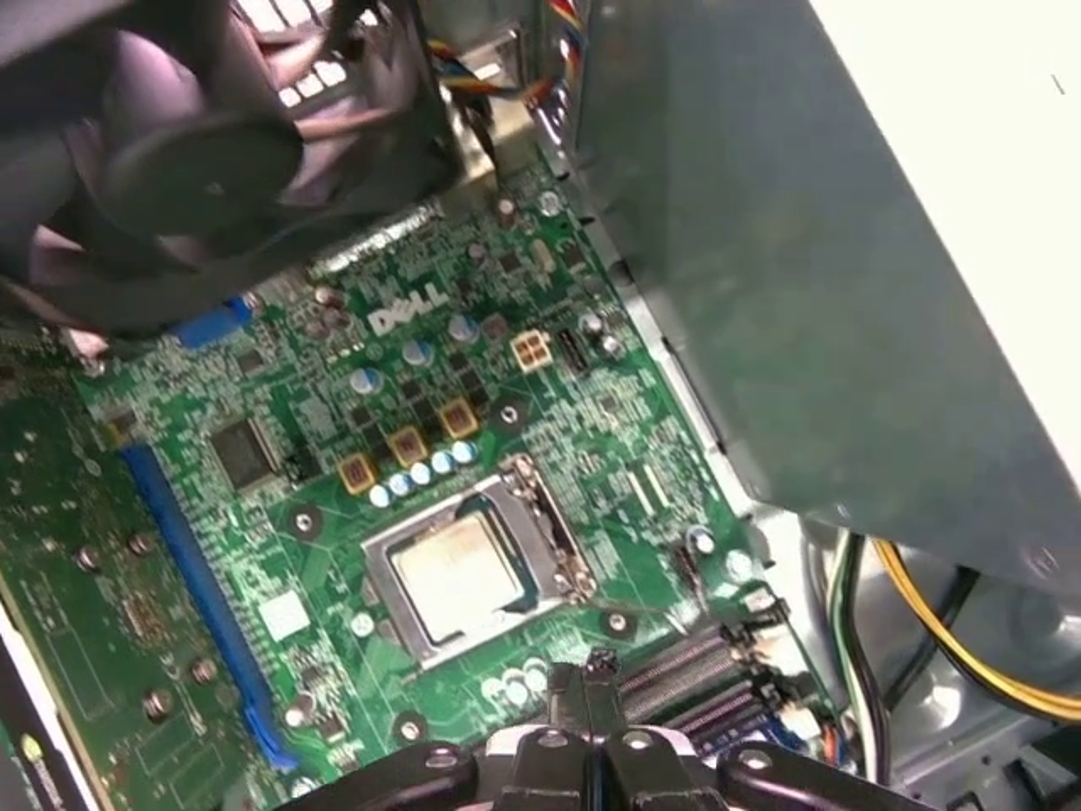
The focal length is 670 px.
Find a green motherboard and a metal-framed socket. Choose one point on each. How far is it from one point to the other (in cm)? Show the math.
Green motherboard: at (306, 509), depth ≈ 21.7 cm
Metal-framed socket: at (509, 509), depth ≈ 21.3 cm
Gap across the image ≈ 6.6 cm
Depth gap = 21.7 - 21.3 = 0.4 cm
Straight-line distance = √(gap across the image² + depth gap²) = √(6.6² + 0.4²) = 6.6 cm
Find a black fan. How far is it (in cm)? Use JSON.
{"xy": [171, 152], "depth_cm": 11.0}
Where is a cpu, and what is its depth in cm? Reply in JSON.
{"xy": [453, 576], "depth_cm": 21.0}
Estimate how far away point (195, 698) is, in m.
0.183
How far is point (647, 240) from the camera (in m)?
0.192
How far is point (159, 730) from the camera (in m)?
0.165
